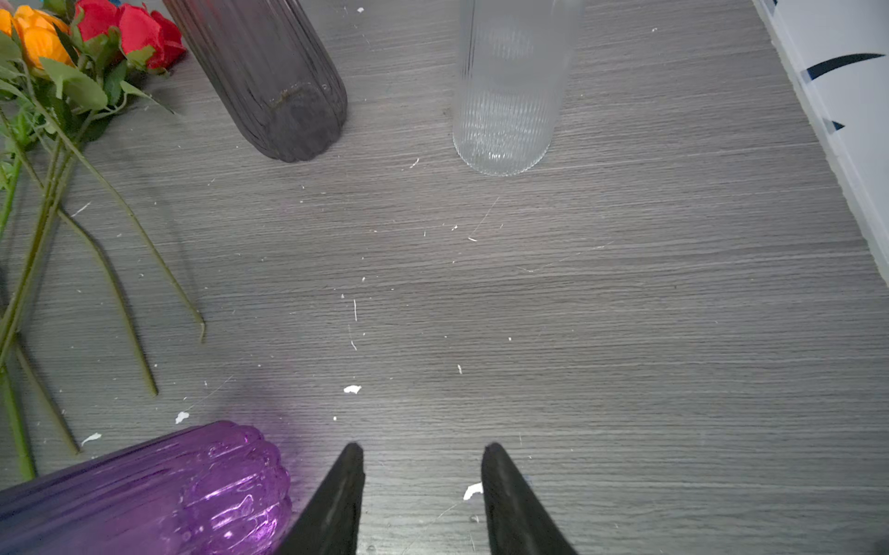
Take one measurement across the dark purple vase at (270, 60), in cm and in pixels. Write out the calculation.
True span ≈ 8.6 cm
Endpoints: (216, 91), (316, 34)
Apparent span = √((316 − 216)² + (91 − 34)²) = 115 px
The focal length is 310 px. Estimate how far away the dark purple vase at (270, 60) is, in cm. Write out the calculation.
Depth = focal length × true span / apparent span = 310 × 8.6 / 115 = 23.2 cm
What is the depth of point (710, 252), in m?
0.23
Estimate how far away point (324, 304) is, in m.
0.25
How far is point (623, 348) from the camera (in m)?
0.22
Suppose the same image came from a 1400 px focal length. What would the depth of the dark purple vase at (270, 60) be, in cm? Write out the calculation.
Depth = focal length × true span / apparent span = 1400 × 8.6 / 115 = 104.7 cm
